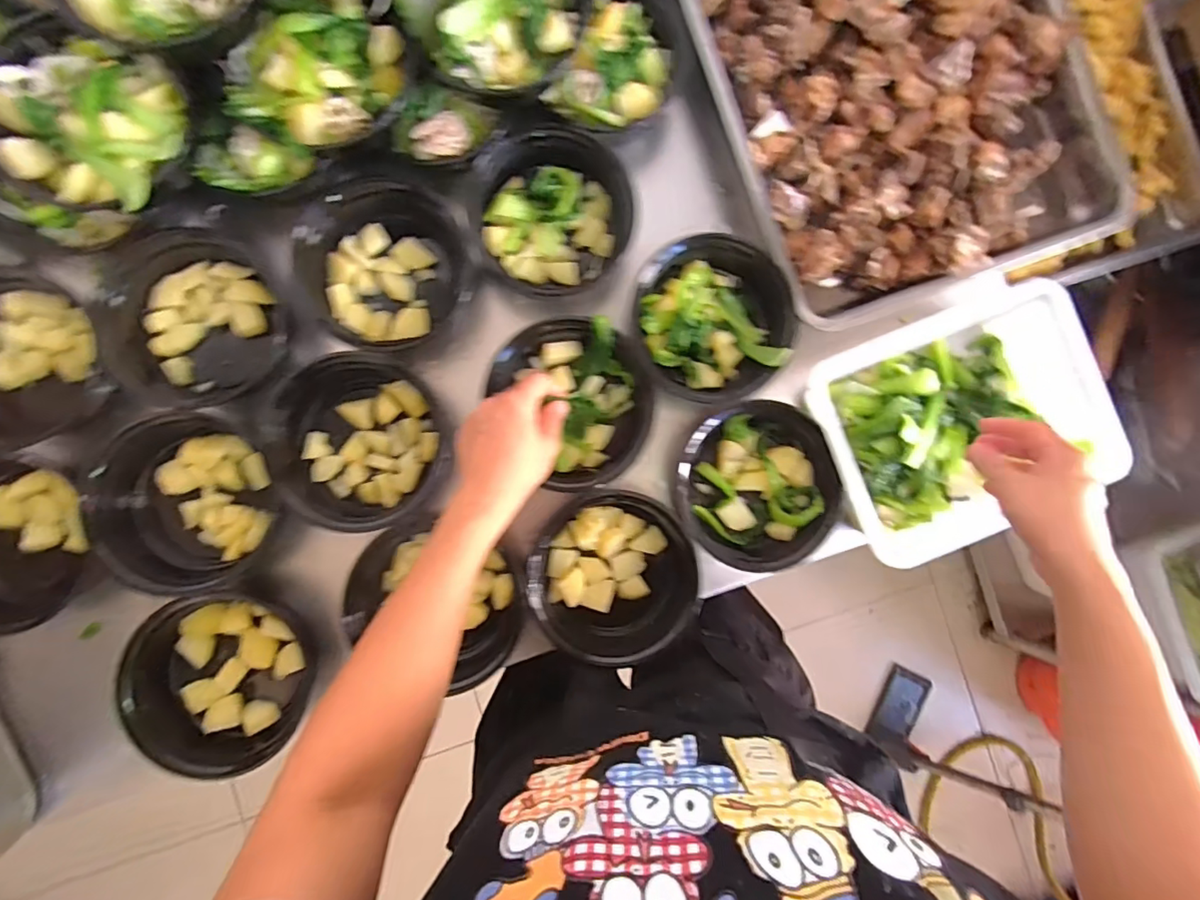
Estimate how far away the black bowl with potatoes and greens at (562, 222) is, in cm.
53.5
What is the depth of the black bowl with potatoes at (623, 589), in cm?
52.6
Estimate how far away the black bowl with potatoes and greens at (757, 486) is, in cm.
53.7
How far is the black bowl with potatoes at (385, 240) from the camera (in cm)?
52.6
